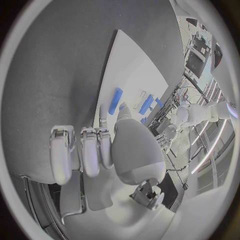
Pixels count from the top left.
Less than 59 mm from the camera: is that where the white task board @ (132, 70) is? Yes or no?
no
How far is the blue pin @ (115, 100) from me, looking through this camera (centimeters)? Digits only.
13.8
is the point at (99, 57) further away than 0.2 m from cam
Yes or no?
no
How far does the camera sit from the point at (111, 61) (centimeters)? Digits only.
9.5
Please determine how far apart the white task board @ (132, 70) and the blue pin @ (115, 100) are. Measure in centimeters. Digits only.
6.6
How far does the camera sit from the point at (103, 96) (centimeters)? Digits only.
13.3
